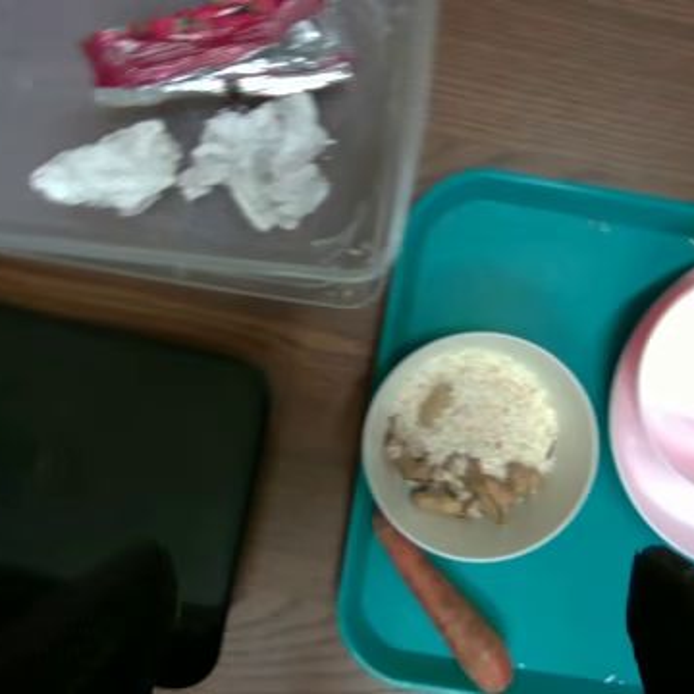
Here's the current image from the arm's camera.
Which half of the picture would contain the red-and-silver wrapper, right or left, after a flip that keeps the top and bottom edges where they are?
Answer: right
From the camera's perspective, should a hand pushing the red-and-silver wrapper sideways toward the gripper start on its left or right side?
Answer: left
